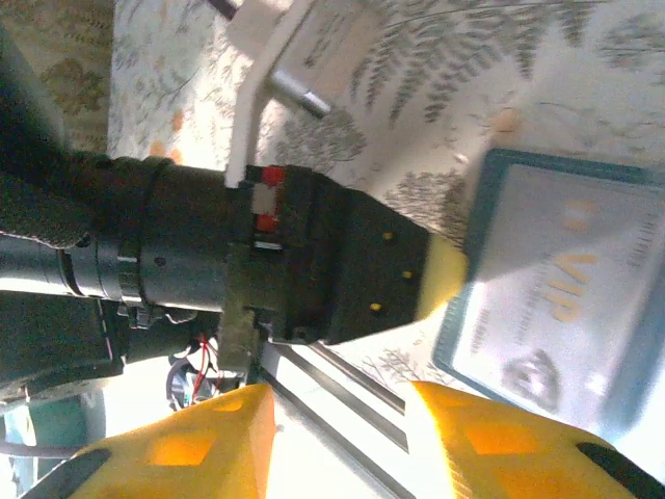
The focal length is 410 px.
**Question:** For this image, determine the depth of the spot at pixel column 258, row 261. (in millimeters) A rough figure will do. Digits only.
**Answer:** 120

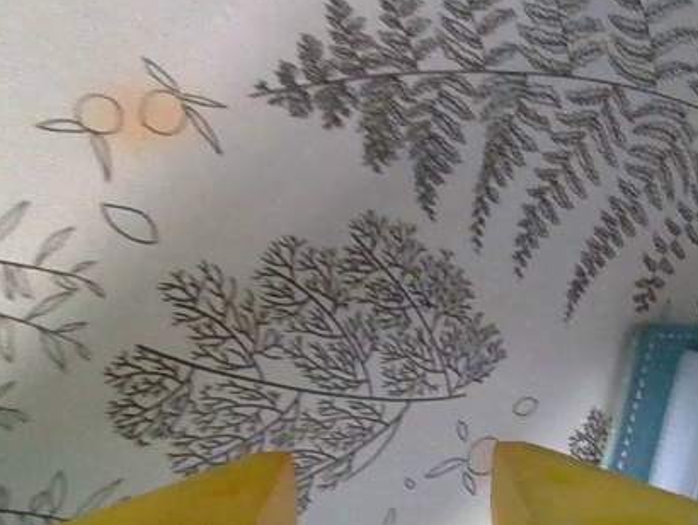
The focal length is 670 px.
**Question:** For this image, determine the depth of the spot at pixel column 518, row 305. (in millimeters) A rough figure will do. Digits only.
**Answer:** 138

